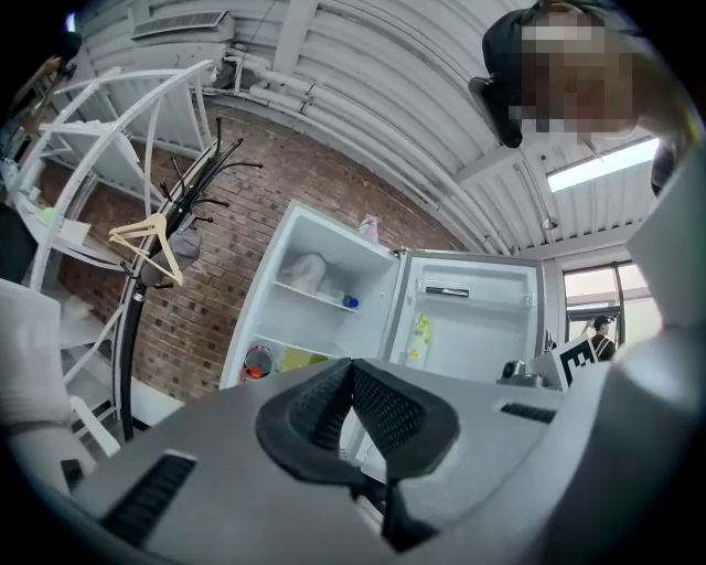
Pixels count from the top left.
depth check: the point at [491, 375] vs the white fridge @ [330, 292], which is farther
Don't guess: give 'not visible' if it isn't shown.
white fridge @ [330, 292]
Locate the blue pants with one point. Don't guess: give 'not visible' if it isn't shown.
not visible
